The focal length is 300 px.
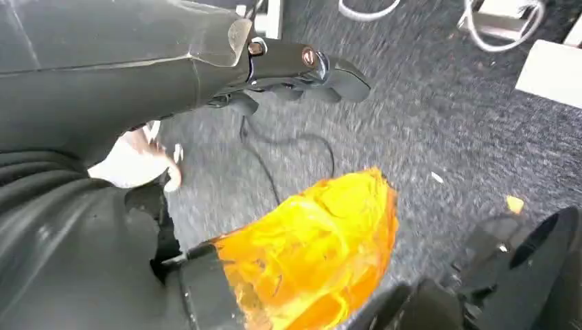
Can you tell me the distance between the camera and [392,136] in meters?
0.616

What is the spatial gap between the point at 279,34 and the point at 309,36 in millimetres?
85

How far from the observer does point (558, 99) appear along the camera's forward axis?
1.544 feet

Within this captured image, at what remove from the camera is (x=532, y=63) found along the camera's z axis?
1.385 ft

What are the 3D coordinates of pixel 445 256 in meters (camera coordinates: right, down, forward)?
(0.279, 0.167, 0.544)

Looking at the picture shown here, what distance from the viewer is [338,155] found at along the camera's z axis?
0.676 m

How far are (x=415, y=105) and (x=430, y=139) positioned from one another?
0.078 meters

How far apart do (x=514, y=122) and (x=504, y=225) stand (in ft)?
0.583

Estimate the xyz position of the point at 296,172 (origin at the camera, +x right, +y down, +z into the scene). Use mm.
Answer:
(2, 14, 725)

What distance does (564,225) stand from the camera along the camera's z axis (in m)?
0.173

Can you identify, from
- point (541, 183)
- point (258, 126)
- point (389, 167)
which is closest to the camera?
point (541, 183)

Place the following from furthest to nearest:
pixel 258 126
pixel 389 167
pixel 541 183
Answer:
pixel 258 126 → pixel 389 167 → pixel 541 183

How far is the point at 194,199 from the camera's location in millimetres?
911

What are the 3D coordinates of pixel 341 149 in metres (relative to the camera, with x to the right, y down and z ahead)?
(0.104, -0.039, 0.674)

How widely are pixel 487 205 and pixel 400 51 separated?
0.350m

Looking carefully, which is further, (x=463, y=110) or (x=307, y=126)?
(x=307, y=126)

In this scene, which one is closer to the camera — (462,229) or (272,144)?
(462,229)

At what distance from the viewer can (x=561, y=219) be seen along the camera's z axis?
0.596ft

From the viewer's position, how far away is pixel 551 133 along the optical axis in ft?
1.561

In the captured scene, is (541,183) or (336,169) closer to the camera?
(541,183)

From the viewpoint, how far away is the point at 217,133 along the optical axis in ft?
2.919

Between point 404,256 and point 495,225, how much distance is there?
170 mm

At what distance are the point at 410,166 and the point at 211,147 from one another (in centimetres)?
57.7
